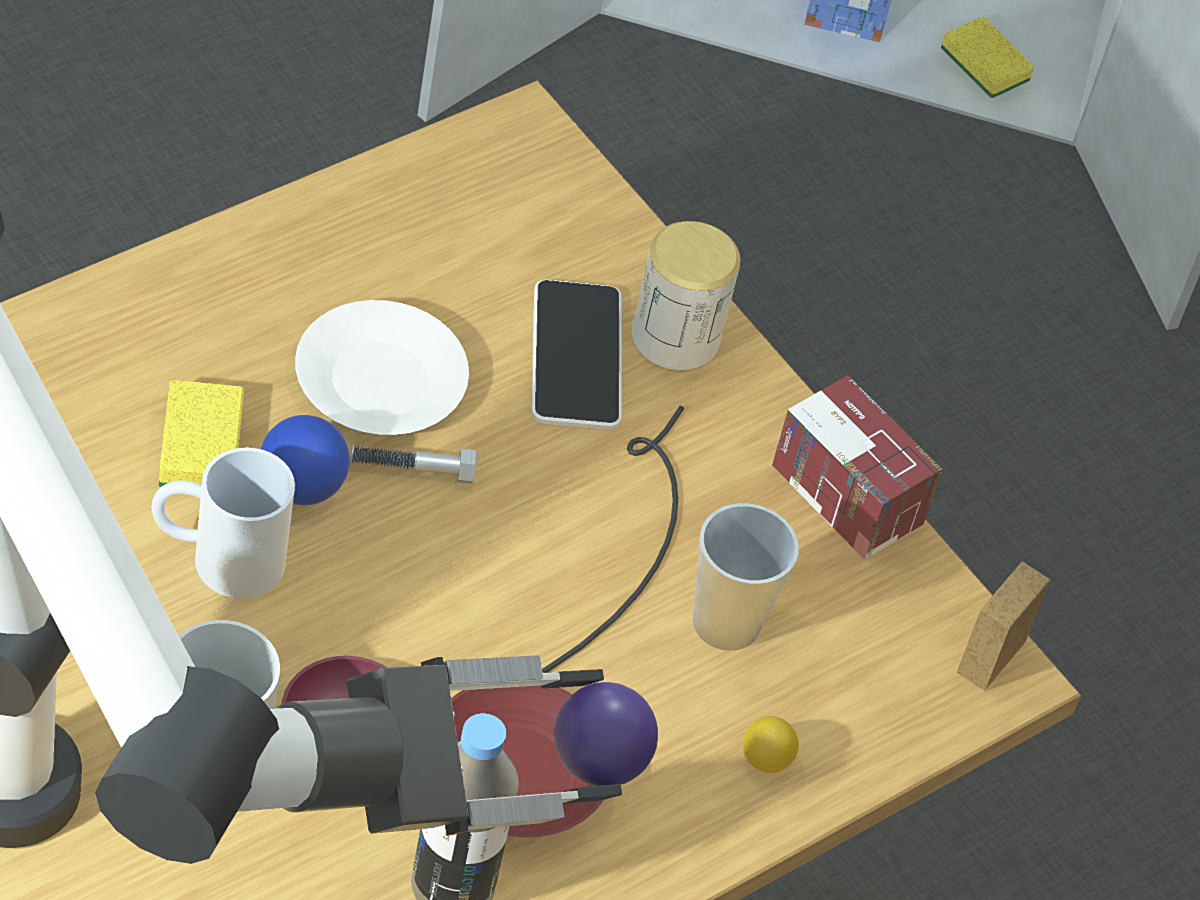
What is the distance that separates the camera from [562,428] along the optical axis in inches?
114.68

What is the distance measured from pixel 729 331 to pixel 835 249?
1198 mm

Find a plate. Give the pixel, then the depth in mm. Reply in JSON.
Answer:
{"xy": [382, 367], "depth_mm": 2921}

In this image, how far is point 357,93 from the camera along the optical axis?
166.51 inches

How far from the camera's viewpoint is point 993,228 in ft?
13.906

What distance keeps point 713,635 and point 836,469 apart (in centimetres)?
17.3

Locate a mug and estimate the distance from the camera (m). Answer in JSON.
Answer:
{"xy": [237, 521], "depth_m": 2.688}

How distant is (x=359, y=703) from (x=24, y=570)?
0.358 m

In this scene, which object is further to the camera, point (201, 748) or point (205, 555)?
point (205, 555)

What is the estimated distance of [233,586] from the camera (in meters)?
2.752

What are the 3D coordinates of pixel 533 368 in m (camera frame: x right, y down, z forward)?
(-0.054, -0.067, 2.939)

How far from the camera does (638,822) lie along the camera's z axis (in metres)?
2.688

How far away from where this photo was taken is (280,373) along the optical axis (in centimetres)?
290.7

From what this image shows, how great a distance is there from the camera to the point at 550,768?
2702 mm

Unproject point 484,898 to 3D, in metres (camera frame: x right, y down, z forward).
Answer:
(-0.084, 0.325, 2.605)

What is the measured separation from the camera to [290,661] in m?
2.734

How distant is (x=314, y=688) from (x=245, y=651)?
0.066 meters

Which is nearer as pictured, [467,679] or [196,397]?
[467,679]

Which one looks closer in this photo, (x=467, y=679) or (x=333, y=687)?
(x=467, y=679)
